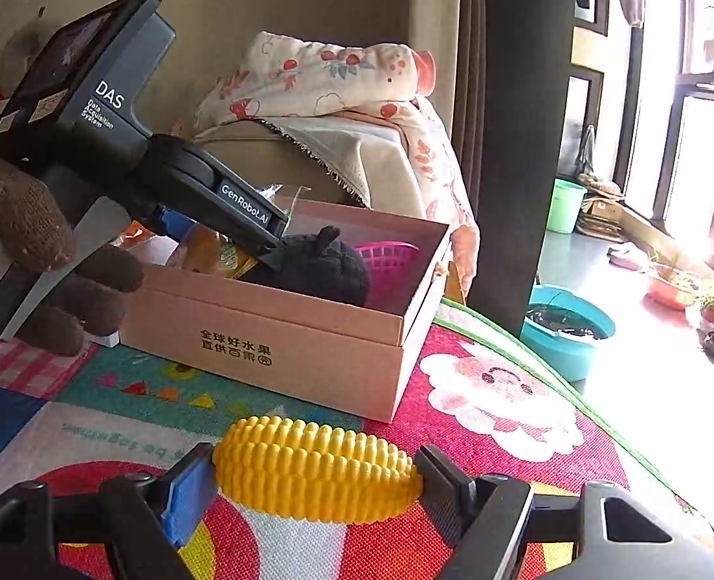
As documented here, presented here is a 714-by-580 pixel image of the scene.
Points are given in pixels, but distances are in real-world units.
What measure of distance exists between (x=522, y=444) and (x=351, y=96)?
1.532ft

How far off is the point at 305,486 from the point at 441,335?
0.895 ft

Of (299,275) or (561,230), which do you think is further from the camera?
(561,230)

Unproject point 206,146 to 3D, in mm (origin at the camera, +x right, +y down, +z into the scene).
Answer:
(-172, -171, 530)

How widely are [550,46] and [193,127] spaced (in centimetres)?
76.4

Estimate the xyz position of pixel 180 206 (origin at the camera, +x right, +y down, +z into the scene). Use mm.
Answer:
(-76, -38, 200)

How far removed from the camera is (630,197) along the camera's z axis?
10.167 feet

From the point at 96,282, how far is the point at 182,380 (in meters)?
0.093

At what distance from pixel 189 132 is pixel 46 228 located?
52.9cm

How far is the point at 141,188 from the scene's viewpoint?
19.3 cm

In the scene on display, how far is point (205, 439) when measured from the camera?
23.7cm

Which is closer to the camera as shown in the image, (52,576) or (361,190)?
(52,576)

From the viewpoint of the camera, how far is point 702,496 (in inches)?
34.89

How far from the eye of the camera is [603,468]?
0.263 meters

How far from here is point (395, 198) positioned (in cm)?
51.7

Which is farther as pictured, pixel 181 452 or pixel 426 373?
pixel 426 373

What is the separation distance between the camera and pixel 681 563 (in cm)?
5.5

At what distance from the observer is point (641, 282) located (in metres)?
2.179

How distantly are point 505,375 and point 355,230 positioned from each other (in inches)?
7.23

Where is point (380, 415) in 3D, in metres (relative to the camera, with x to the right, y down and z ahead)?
(0.014, 0.069, 0.262)

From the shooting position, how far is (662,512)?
24.7 centimetres

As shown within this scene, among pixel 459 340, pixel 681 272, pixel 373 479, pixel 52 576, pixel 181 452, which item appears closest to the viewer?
pixel 52 576

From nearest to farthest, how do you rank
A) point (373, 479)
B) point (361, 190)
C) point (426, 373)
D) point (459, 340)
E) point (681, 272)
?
point (373, 479), point (426, 373), point (459, 340), point (361, 190), point (681, 272)
